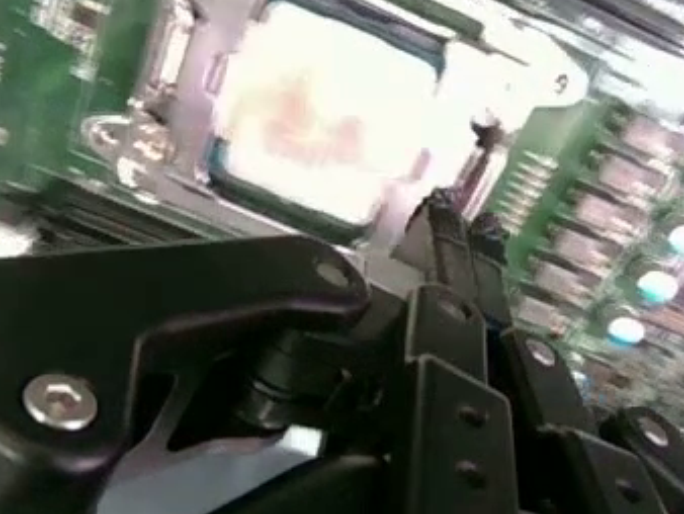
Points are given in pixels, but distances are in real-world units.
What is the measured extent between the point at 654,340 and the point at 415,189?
0.261 feet

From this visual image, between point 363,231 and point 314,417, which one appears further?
point 363,231

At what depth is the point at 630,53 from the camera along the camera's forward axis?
17.8 centimetres

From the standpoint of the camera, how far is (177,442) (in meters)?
0.100

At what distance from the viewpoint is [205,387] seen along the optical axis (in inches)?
4.20

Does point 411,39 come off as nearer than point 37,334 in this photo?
No

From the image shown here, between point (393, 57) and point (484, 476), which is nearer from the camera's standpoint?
point (484, 476)

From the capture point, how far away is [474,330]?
0.117 metres

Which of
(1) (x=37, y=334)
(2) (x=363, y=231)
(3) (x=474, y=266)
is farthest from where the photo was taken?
(2) (x=363, y=231)

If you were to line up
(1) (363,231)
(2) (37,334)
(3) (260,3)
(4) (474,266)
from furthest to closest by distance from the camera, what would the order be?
(1) (363,231)
(3) (260,3)
(4) (474,266)
(2) (37,334)

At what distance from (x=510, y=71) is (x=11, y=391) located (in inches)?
5.42

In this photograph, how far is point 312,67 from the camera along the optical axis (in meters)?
0.180

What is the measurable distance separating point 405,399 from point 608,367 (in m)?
0.141

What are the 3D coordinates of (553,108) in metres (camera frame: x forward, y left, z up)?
(0.186, -0.049, 0.034)

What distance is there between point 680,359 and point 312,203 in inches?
4.29

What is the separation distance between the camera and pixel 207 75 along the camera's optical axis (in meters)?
0.184

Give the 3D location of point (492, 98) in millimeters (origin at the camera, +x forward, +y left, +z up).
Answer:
(181, -34, 36)

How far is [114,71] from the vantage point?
19.3 centimetres

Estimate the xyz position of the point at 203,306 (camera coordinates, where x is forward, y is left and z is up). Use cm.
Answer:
(9.3, 1.6, -0.6)

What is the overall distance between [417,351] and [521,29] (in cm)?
10.0

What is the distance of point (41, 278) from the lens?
86 millimetres

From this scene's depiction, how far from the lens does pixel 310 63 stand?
180 mm

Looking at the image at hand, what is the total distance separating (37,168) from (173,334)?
13.5 cm
